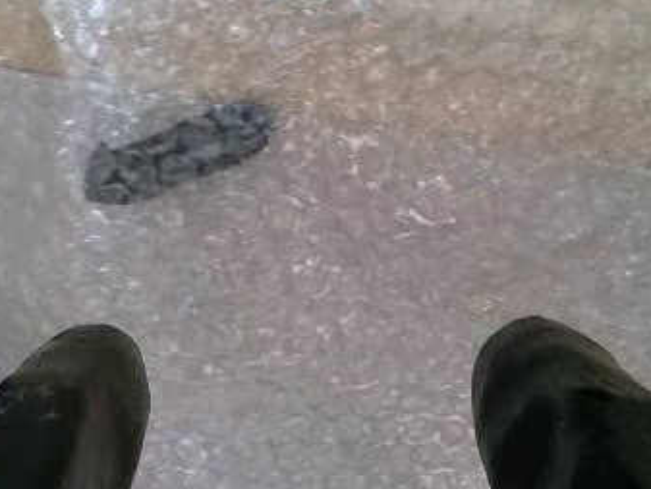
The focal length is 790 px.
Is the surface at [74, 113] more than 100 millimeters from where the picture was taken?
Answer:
Yes
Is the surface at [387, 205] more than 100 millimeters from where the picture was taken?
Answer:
Yes
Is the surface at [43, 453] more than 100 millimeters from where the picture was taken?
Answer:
No
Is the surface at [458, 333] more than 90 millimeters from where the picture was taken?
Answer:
Yes
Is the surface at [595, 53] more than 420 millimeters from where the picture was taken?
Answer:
No
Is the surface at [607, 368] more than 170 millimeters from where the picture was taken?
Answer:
No
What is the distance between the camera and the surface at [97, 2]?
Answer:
200 millimeters
